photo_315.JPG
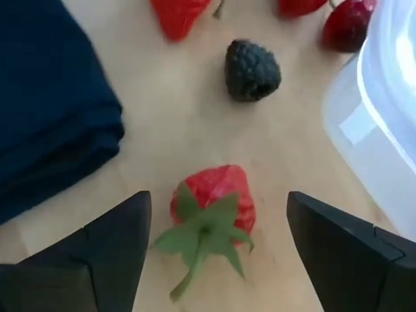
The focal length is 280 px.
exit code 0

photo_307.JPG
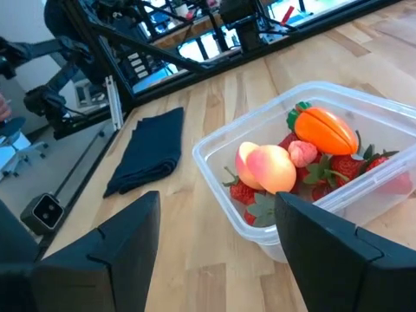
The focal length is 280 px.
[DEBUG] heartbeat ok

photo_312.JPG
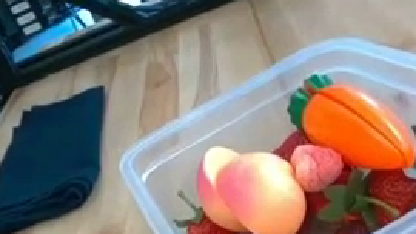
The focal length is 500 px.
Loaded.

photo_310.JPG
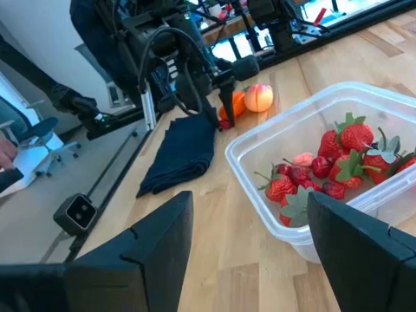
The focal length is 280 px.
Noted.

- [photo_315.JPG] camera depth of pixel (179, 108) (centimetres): 13
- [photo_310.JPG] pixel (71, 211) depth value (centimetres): 44
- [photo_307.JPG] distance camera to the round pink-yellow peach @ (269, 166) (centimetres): 24
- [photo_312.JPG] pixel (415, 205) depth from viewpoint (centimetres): 24
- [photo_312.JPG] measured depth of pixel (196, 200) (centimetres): 33
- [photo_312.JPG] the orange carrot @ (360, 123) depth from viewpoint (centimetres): 25
